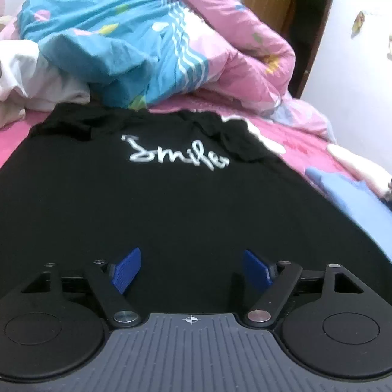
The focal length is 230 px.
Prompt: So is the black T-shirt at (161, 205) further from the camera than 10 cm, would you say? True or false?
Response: True.

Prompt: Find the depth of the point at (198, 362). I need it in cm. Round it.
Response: Approx. 4 cm.

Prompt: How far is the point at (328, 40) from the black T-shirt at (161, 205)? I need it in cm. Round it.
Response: Approx. 227 cm.

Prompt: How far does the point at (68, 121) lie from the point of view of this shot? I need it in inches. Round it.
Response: Approx. 11 in.

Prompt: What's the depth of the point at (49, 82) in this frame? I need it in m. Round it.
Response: Approx. 0.32 m.

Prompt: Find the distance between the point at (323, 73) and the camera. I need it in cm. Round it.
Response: Approx. 157 cm.

